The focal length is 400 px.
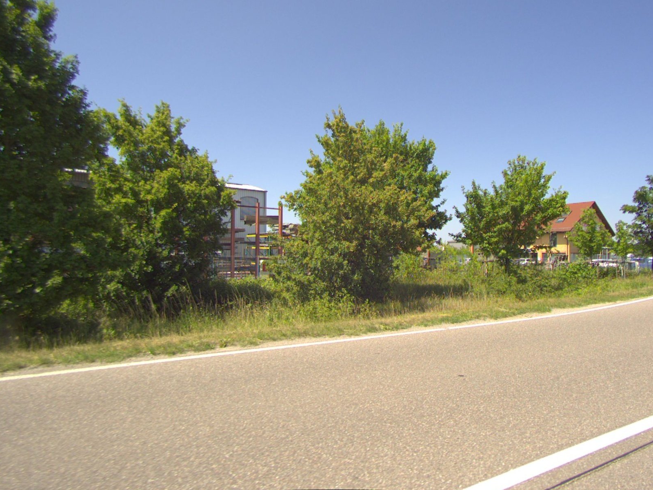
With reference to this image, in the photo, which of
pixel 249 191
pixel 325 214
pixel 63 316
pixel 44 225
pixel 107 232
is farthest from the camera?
pixel 249 191

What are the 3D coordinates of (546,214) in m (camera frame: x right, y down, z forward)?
(10.34, -1.37, 18.60)

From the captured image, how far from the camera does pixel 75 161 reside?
7195mm

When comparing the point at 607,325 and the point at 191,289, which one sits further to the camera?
the point at 191,289

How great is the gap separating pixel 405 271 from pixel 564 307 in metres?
16.8

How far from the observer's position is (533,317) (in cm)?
857

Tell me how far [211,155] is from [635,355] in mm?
13722

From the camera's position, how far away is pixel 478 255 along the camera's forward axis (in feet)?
105

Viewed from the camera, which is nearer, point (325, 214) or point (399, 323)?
point (399, 323)

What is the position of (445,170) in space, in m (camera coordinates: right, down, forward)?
(5.75, -3.48, 19.32)

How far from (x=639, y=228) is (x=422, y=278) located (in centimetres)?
1932

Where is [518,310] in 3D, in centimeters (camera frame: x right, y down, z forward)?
(473, 154, 973)

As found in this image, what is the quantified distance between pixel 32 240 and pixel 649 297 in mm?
16238

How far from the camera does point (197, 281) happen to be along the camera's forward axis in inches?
570

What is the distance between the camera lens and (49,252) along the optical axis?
22.4 feet

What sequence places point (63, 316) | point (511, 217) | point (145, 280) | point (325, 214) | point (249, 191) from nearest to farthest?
1. point (63, 316)
2. point (325, 214)
3. point (145, 280)
4. point (511, 217)
5. point (249, 191)

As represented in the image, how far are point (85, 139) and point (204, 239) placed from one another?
7044 mm

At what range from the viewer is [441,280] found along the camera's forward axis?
24.3 metres

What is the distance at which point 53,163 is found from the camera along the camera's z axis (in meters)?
7.19

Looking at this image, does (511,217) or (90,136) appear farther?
(511,217)

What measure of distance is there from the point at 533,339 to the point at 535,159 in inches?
609

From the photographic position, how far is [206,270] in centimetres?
1568

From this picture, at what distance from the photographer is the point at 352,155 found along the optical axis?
14.0 metres
